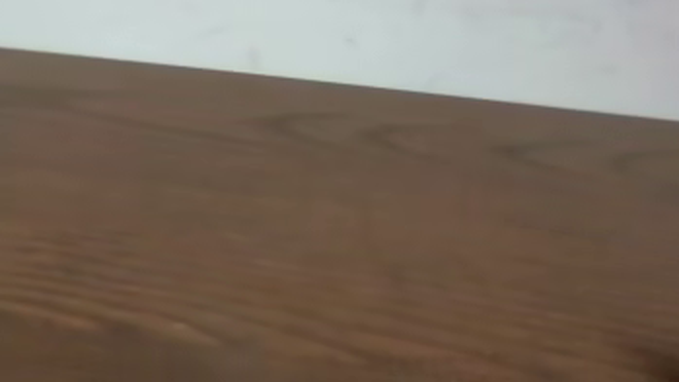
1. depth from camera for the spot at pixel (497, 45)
23.6 in from the camera.
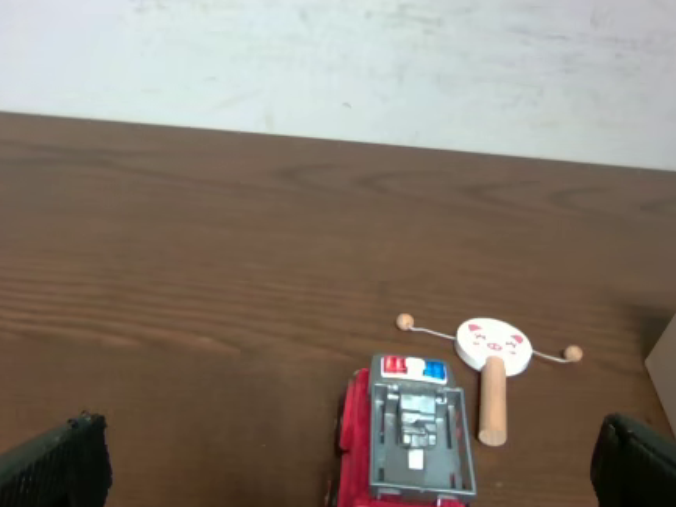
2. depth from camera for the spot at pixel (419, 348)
13.4 in from the camera.
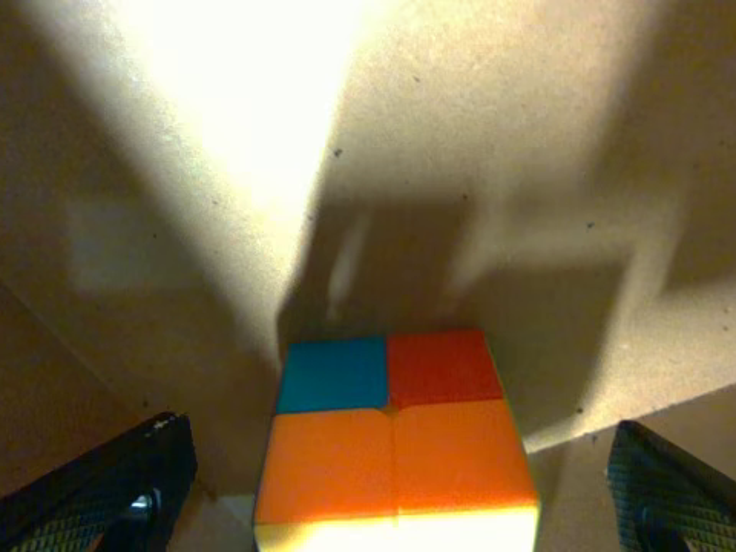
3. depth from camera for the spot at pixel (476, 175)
4.2 in from the camera.
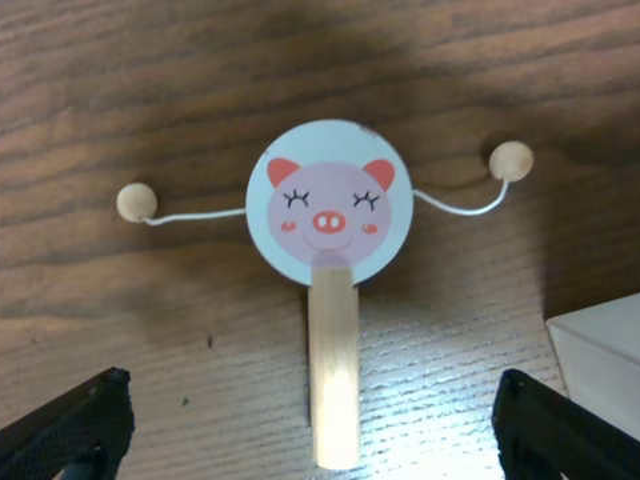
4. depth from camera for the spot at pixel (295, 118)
5.5 in from the camera.
